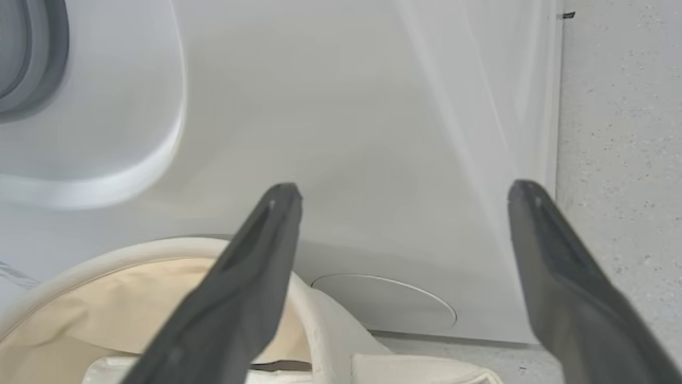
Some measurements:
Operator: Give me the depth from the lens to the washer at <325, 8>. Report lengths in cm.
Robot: I'd say 17.9 cm.
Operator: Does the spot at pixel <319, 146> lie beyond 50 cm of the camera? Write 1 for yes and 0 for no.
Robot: 0
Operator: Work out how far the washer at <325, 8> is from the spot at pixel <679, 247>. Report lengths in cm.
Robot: Roughly 40.5 cm in a straight line.
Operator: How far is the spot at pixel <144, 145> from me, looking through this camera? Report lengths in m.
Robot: 0.334 m or so.
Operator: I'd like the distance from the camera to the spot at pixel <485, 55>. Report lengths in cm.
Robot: Somewhere near 25.3 cm.
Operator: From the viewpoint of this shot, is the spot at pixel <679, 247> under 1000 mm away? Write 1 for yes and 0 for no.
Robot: 1
